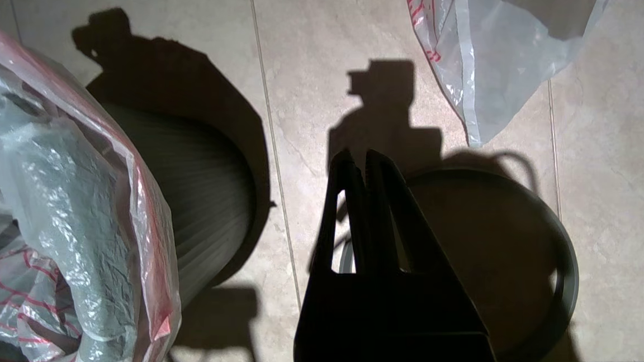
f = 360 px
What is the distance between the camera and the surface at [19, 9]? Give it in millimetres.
461 mm
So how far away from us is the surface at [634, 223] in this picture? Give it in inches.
14.4 in
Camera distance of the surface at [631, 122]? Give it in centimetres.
35.3 cm
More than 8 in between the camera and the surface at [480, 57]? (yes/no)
yes
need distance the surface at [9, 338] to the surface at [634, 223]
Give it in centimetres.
58.1 cm
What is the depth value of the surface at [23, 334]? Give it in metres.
0.278 m
